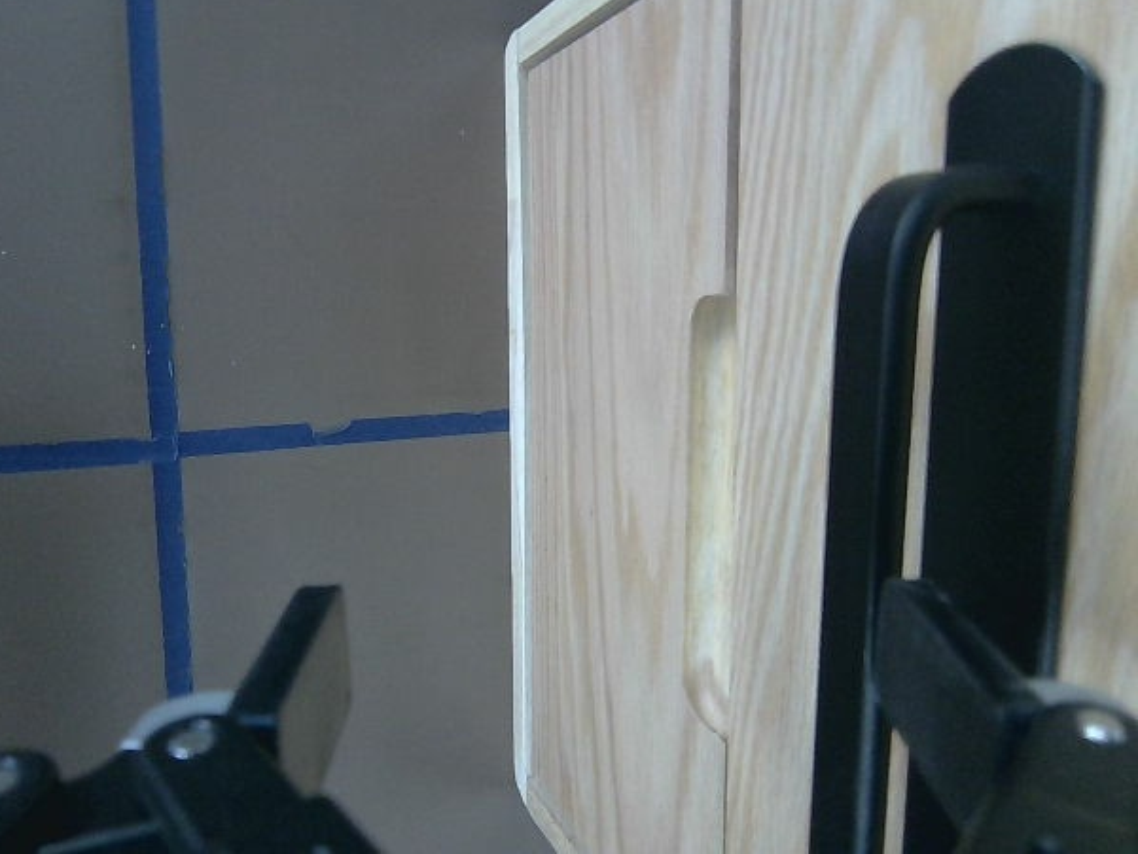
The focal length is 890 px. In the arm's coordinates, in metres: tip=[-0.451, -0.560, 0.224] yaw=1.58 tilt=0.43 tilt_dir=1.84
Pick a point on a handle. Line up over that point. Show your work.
Handle: pixel (877, 515)
Where the gripper would land: (366, 444)
Gap right in the image ~ 0.035 m
Gap up in the image ~ 0.021 m (measured in the arm's xy plane; from this camera angle, the point appears below the landing spot)
Image right, in the arm's axes = (cos(yaw), sin(yaw)) = (cos(1.58), sin(1.58)) = (-0.009, 1.000)
Image up, in the arm's axes = (-sin(yaw), cos(yaw)) = (-1.000, -0.009)
Move = gap right * image right + gap up * image up = 0.035 * (-0.009, 1.000) + 0.021 * (-1.000, -0.009) = (-0.021, 0.035) m
New position = tip + move = (-0.451, -0.560) + (-0.021, 0.035) = (-0.472, -0.525) m
Length of the move = sqrt((-0.021)**2 + 0.035**2) = 0.041 m
Lined up before the move (within 0.02 m)? 0.041 >= 0.02, so no
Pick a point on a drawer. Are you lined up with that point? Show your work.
Drawer: pixel (788, 230)
Where the gripper would land: (366, 444)
Gap right in the image ~ 0.064 m
Gap up in the image ~ 0.072 m
Image right, in the arm's axes = (cos(yaw), sin(yaw)) = (cos(1.58), sin(1.58)) = (-0.009, 1.000)
Image up, in the arm's axes = (-sin(yaw), cos(yaw)) = (-1.000, -0.009)
Move = gap right * image right + gap up * image up = 0.064 * (-0.009, 1.000) + 0.072 * (-1.000, -0.009) = (-0.073, 0.063) m
New position = tip + move = (-0.451, -0.560) + (-0.073, 0.063) = (-0.524, -0.497) m
Length of the move = sqrt((-0.073)**2 + 0.063**2) = 0.096 m
Lined up (within 0.02 m)? 0.096 >= 0.02, so no
